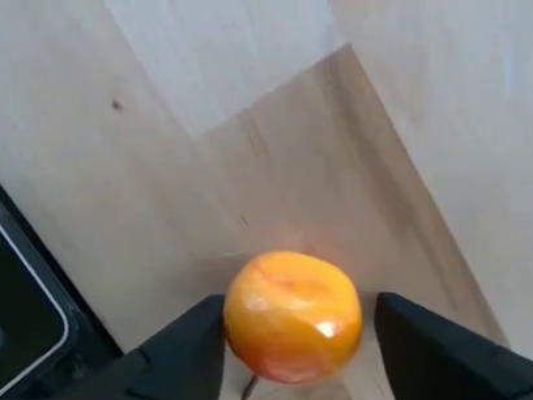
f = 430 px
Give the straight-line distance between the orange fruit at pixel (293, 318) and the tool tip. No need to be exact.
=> The orange fruit at pixel (293, 318) lies roughly 22 mm from the fingertips.
